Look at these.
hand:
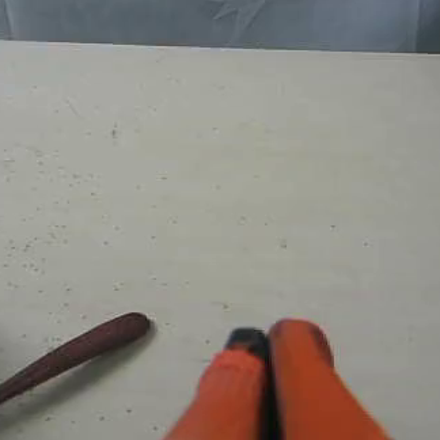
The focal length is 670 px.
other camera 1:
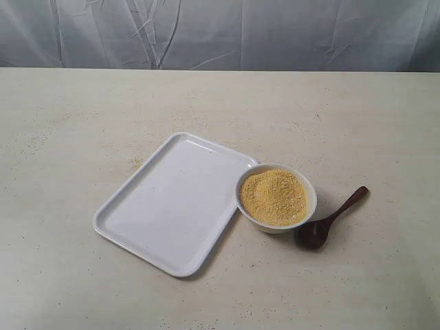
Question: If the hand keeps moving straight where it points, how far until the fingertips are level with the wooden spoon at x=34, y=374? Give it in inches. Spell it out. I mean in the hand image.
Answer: seven inches

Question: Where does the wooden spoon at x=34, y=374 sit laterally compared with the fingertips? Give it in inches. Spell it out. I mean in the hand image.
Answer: left: four inches

